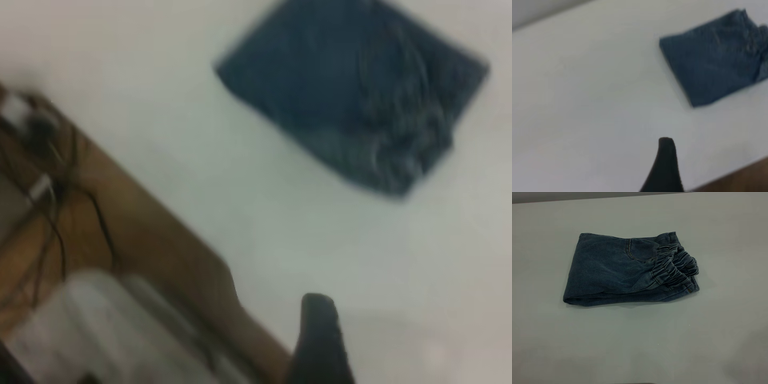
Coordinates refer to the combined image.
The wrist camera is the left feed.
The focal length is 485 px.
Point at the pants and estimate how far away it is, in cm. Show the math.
Pixel: (351, 88)
Opposite edges: (258, 25), (452, 142)
Span in the image = √((452 − 258)² + (142 − 25)²) = 227 px
Actual span ≈ 25.0 cm
Distance = focal length × actual span / span in the image = 485 × 25.0 / 227 = 53.4 cm
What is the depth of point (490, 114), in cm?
51.6
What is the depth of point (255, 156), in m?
0.537
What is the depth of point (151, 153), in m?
0.553
